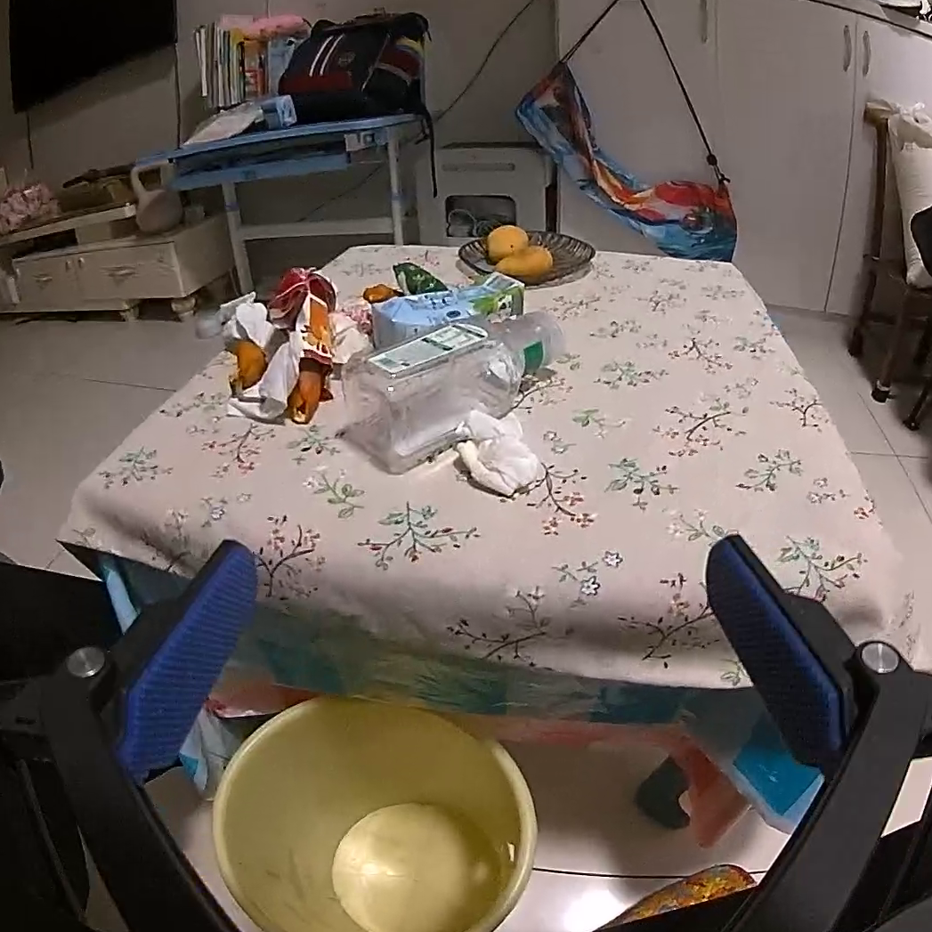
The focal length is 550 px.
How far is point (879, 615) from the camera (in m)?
0.200
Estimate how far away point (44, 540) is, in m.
0.781
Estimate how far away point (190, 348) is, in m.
1.462
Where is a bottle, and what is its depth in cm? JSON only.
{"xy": [414, 393], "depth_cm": 29.8}
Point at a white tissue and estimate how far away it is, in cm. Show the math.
Position in the image: (492, 449)
Edge pixels: (465, 468), (522, 436)
Size in the image = √((522 - 465)² + (468 - 436)²) = 65 px
Real size ≈ 3.6 cm
Depth = focal length · real size / size in the image = 550 · 3.6 / 65 = 30.5 cm
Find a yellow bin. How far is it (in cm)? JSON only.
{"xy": [369, 826], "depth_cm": 41.9}
